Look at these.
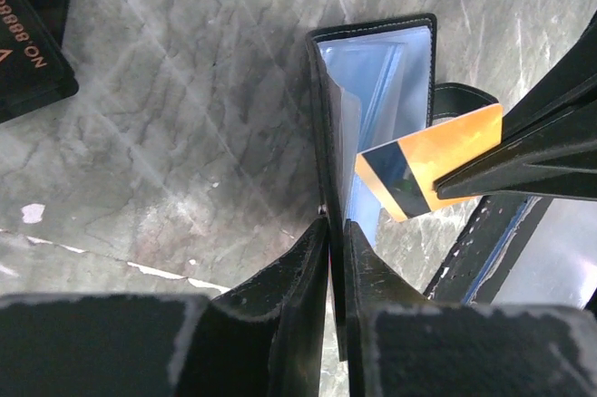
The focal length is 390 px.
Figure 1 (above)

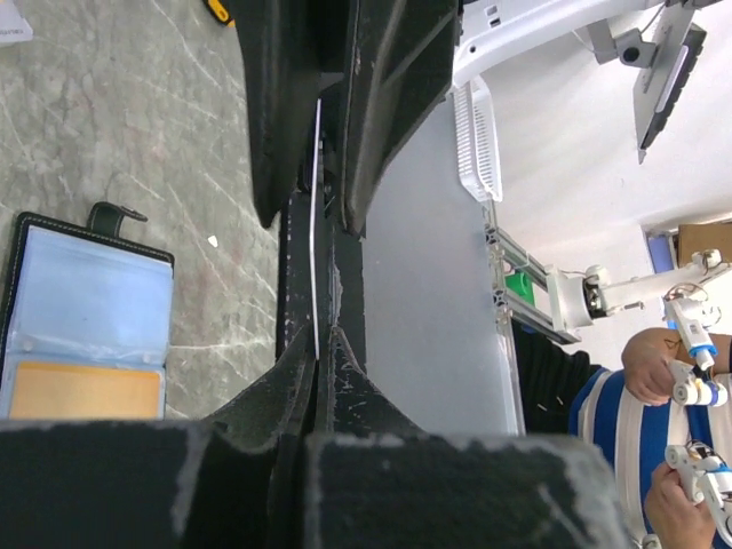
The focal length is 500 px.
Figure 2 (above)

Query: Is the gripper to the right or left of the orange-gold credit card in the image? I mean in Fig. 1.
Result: left
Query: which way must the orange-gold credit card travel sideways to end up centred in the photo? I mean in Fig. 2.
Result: right
